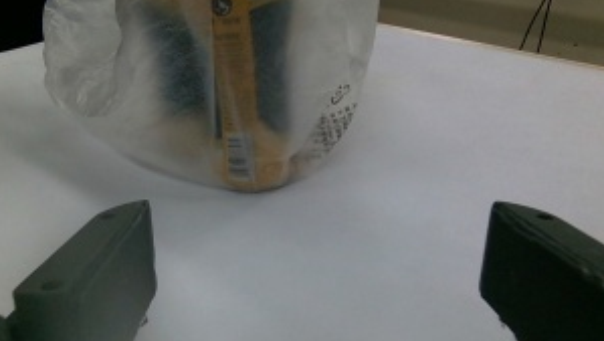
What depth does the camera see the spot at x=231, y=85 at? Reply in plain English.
The image puts the spot at x=231, y=85 at a depth of 9.3 in.
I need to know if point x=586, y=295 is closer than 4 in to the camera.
Yes
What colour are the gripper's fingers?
Dark grey or black
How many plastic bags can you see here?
There is one plastic bag.
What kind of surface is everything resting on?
It is resting on a smooth, plain white surface that looks like a tabletop.
